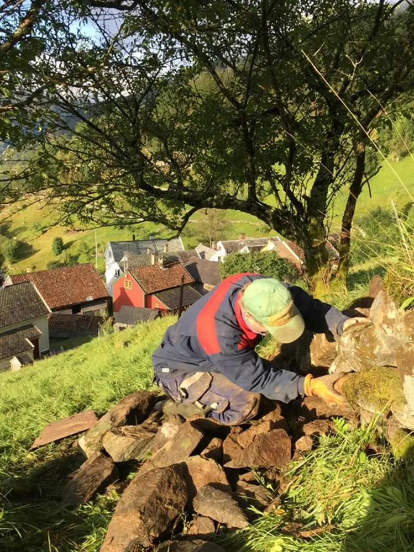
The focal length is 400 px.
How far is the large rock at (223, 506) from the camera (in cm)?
258.4
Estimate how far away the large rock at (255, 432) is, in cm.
325.6
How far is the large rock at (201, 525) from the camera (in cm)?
254.1
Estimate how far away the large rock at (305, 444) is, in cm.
298.6
